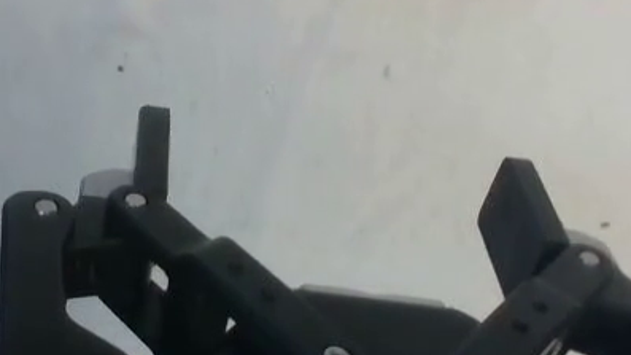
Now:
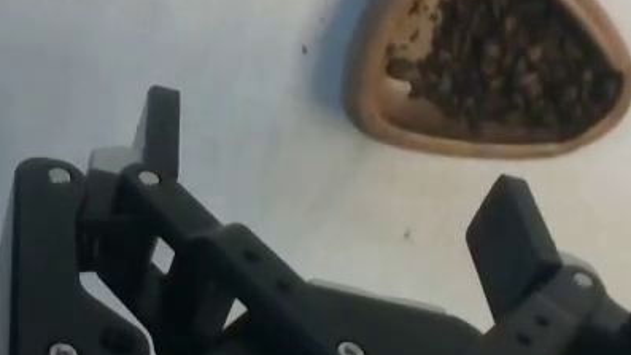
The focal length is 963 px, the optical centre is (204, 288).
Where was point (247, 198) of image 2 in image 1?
[241, 46]
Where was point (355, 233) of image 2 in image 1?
[339, 72]
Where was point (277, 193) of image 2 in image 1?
[267, 39]
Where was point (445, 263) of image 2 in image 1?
[423, 94]
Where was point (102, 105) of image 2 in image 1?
out of view
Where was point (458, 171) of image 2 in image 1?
out of view
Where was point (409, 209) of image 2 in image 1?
[384, 45]
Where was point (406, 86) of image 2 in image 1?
out of view
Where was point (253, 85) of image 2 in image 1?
out of view
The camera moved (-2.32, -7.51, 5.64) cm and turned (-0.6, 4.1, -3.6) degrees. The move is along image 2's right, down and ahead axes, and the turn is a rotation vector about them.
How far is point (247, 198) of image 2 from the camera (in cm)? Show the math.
In image 1: (241, 46)
Lens distortion: small
Corrected for the turn = (241, 46) rotated by (0.6, -4.1, 3.6) degrees = (188, 36)
Disparity in y = 36 - 198 = -162 px
Pixels from centre = 36 - 288 = -252 px
Depth = (focal length * move down - pixels from centre * move ahead) / disparity = (963 * (-7.51) - (-252) * 5.64) / (-162) = (-7232.13 - (-1421.28)) / (-162) = -5810.85 / (-162) = 35.9 cm
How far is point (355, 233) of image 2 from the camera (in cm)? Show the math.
In image 1: (339, 72)
Lens distortion: small
Corrected for the turn = (339, 72) rotated by (0.6, -4.1, 3.6) degrees = (283, 70)
Disparity in y = 70 - 233 = -163 px
Pixels from centre = 70 - 288 = -218 px
Depth = (focal length * move down - pixels from centre * move ahead) / disparity = (963 * (-7.51) - (-218) * 5.64) / (-163) = (-7232.13 - (-1229.52)) / (-163) = -6002.61 / (-163) = 36.8 cm
